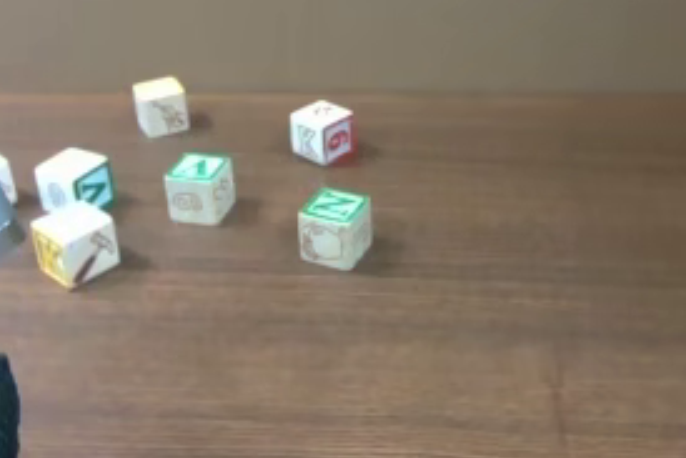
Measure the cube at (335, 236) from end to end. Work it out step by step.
Actual size ~ 3.9 cm
Opposite edges: (335, 191), (335, 266)
Size in pixels = 266 - 191 = 75 px
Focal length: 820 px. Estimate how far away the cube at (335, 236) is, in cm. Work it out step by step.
Depth = focal length * actual size / size in pixels = 820 * 3.9 / 75 = 42.6 cm
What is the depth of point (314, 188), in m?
0.506
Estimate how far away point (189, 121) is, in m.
0.592
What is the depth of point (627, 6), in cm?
61.6
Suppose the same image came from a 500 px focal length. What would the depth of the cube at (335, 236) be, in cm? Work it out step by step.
Depth = focal length * actual size / size in pixels = 500 * 3.9 / 75 = 26.0 cm
